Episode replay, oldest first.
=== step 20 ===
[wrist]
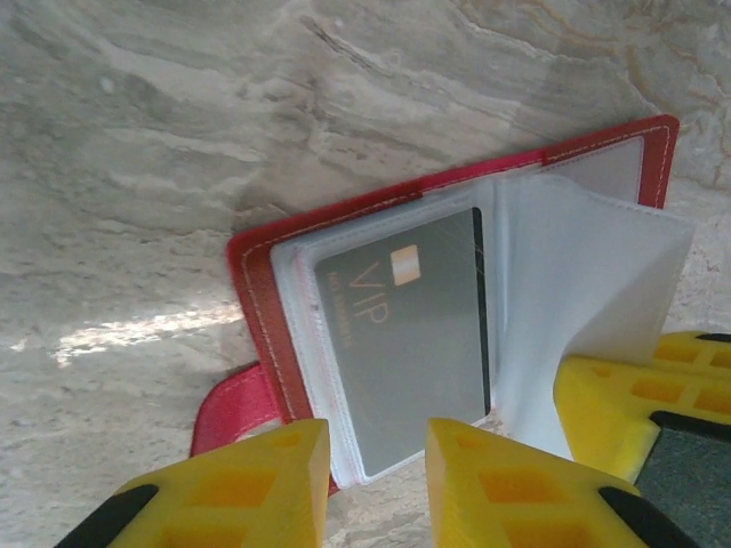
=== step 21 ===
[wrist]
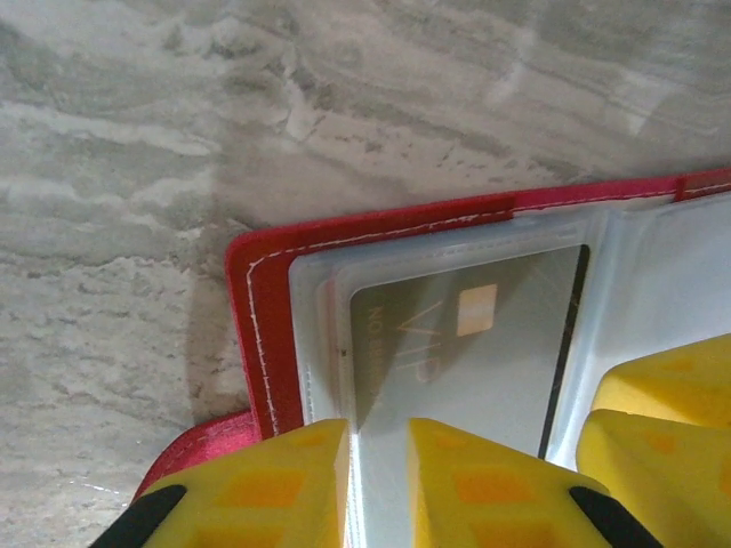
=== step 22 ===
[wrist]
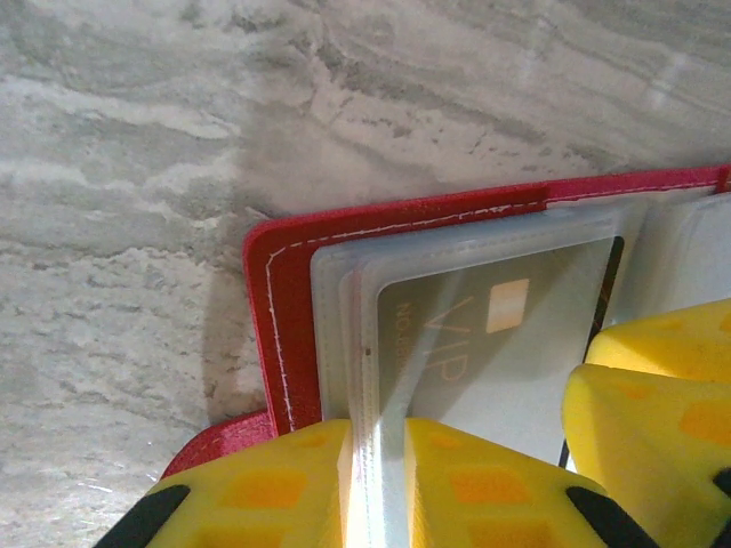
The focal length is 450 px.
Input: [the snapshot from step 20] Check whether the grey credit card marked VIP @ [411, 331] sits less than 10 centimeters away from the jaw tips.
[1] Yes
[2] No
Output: 1
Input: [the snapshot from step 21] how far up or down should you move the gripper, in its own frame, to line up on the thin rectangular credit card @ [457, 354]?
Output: 1.4 centimeters up.
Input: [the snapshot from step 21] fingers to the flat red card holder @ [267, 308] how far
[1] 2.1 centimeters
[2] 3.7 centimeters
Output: 2
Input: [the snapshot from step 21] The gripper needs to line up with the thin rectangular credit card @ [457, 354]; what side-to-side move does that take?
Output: 1.7 centimeters to the right.
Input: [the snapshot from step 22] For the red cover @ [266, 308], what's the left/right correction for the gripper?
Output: 1.9 centimeters to the left.
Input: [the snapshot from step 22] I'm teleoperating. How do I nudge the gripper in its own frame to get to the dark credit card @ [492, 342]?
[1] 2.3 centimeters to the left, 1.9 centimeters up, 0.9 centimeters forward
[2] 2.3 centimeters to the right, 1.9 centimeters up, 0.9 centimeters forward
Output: 2
